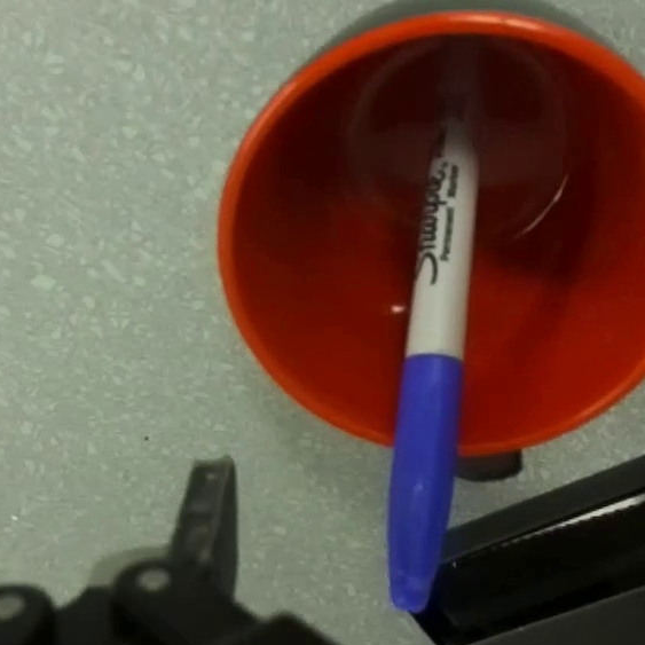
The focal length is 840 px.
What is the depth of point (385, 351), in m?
0.204
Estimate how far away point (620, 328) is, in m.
0.172
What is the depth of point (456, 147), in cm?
18.6
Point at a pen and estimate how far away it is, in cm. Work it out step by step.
Location: (431, 431)
Opposite edges: (409, 612), (458, 125)
Apparent size = √((458 - 409)² + (612 - 125)²) = 489 px
Actual size ≈ 10.6 cm
Distance from the camera = focal length × actual size / apparent size = 840 × 10.6 / 489 = 18.2 cm
